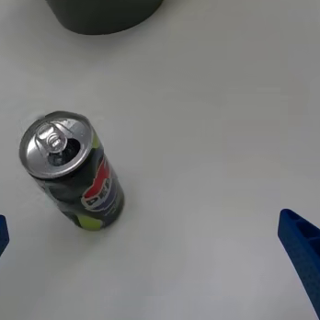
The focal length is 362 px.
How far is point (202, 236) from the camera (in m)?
0.293
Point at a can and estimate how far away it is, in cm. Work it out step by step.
Pixel: (75, 170)
Opposite edges: (41, 188), (106, 156)
Size in the image = sqrt((106 - 41)^2 + (188 - 156)^2) = 72 px
Real size ≈ 4.9 cm
Depth = focal length * real size / size in the image = 362 * 4.9 / 72 = 24.6 cm
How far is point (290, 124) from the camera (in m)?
0.339
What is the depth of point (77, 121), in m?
0.250
